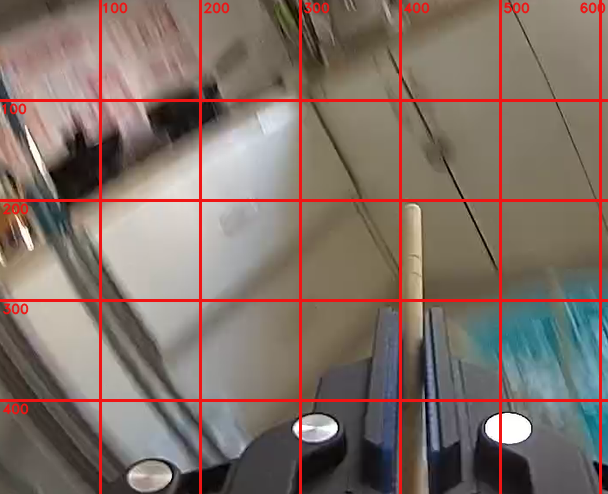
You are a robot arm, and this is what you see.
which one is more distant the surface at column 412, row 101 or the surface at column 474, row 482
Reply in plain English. The surface at column 412, row 101 sits farther back.
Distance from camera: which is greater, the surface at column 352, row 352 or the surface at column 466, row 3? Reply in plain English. I think the surface at column 352, row 352.
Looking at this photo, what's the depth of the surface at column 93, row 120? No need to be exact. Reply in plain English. Estimated at 1.72 metres.
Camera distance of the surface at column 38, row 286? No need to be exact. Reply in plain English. Maybe 1.04 metres.
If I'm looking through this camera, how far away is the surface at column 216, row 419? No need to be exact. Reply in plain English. Roughly 1.13 metres.
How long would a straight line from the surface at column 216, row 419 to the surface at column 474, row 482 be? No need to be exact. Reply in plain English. Just about 1.13 metres.
